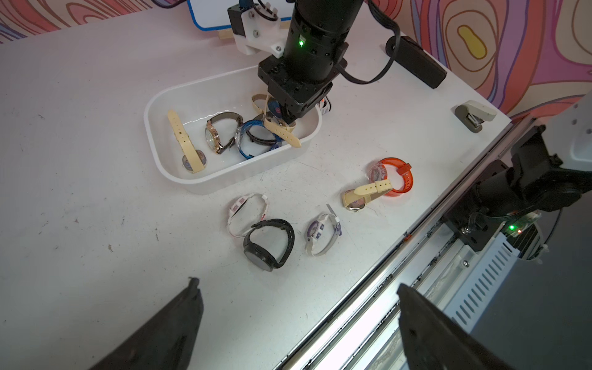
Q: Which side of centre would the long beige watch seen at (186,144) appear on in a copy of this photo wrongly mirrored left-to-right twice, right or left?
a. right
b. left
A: b
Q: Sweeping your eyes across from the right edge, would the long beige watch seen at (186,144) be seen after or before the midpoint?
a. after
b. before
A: a
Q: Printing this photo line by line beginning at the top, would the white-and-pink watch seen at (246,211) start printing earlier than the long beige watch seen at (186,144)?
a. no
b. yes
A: a
